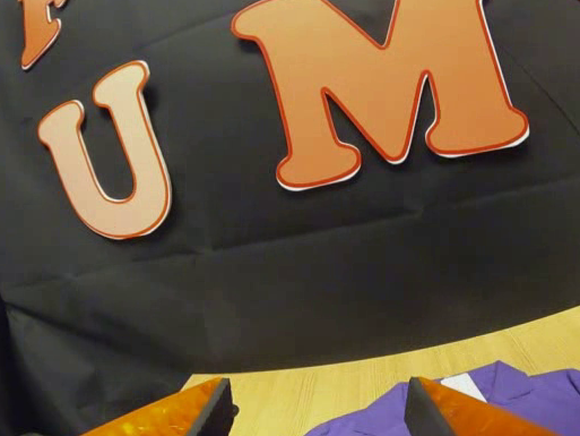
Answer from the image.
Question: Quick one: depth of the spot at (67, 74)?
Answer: 57.2 centimeters

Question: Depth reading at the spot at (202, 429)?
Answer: 10.3 centimeters

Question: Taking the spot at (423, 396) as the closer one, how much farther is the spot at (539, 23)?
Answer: 25.9 centimeters

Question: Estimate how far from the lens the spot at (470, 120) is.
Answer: 45.7 centimeters

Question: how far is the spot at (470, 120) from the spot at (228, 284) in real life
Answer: 50.7 centimeters

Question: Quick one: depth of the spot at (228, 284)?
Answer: 63.8 centimeters

